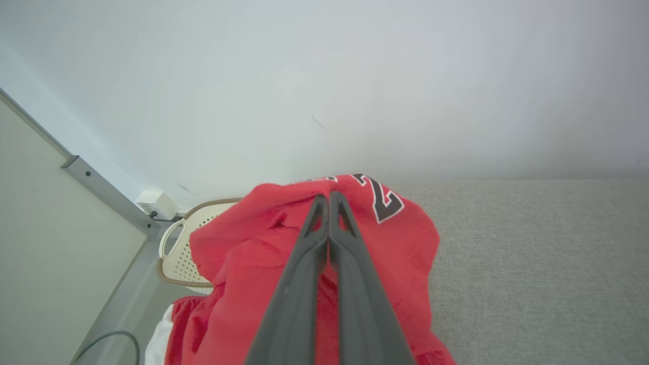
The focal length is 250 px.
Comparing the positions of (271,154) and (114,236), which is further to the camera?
(114,236)

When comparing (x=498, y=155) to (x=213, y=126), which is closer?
(x=498, y=155)

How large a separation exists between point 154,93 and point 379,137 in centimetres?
41.3

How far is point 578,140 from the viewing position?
1.094 feet

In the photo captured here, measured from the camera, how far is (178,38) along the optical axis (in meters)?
0.368

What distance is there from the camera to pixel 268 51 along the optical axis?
0.353 meters

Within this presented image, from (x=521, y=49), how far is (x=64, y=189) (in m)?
0.886

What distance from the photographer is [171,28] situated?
359 mm

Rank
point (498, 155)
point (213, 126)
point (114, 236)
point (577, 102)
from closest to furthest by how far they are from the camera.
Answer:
point (577, 102), point (498, 155), point (213, 126), point (114, 236)

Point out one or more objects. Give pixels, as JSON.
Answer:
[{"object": "garment", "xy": [395, 253]}, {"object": "cream perforated basket", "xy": [187, 253]}]

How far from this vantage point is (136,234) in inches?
26.72

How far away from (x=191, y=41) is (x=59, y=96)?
399 mm

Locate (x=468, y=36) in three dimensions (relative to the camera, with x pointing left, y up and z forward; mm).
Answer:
(-174, 164, 287)

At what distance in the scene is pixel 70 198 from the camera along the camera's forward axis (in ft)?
1.808

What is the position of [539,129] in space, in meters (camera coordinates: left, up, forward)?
(-0.308, 0.064, 0.337)

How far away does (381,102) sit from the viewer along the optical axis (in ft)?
1.202

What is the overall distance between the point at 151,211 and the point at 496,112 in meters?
0.822

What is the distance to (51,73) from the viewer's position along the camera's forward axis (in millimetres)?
467
